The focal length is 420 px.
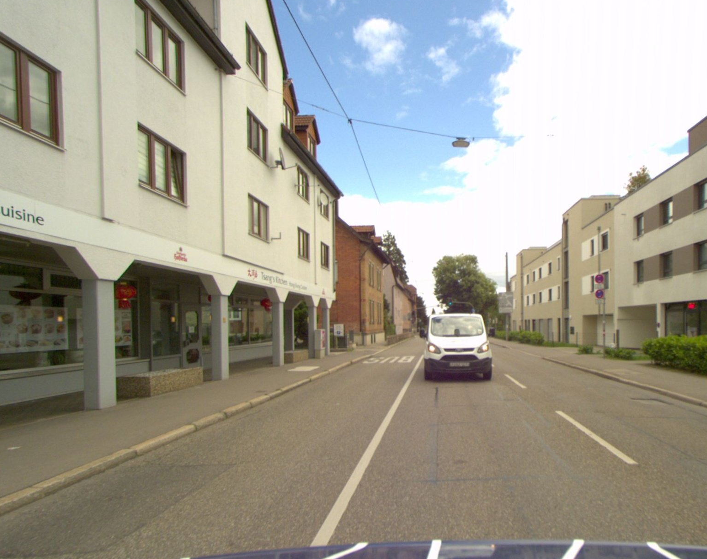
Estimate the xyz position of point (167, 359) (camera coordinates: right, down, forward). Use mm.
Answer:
(-5654, 2620, 14508)

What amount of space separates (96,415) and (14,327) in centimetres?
329

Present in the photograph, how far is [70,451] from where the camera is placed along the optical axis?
6.45 meters

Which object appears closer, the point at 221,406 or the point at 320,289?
the point at 221,406

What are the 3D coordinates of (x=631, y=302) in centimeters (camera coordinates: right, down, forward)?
(1728, 128, 2330)

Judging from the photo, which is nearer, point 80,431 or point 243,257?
point 80,431

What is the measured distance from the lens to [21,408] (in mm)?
10071

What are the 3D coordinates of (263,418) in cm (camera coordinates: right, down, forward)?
(-166, 272, 842)

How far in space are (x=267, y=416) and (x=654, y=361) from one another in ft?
42.1

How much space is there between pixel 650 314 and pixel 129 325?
27980 millimetres

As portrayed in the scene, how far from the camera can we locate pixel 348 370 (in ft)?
54.9

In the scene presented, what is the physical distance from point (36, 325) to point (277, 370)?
7.35 meters

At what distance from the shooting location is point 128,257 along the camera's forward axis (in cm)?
975

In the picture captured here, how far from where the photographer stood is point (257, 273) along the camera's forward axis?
50.5 feet

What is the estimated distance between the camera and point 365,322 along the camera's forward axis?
34.9 m

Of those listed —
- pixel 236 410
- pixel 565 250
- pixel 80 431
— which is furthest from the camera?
pixel 565 250

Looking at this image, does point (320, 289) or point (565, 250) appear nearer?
point (320, 289)

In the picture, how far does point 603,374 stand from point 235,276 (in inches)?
482

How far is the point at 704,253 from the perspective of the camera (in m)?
16.8

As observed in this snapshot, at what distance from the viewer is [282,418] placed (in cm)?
835

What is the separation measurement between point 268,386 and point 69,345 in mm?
4732

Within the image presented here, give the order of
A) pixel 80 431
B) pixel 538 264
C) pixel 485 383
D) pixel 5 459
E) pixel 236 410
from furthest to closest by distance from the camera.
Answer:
pixel 538 264, pixel 485 383, pixel 236 410, pixel 80 431, pixel 5 459

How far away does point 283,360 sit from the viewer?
17.2 meters
